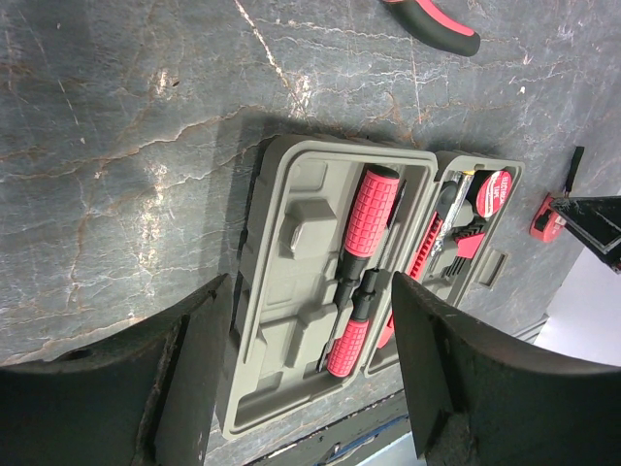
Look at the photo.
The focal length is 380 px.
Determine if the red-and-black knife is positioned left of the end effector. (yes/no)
No.
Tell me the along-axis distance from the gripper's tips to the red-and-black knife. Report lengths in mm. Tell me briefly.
121 mm along the approach axis.
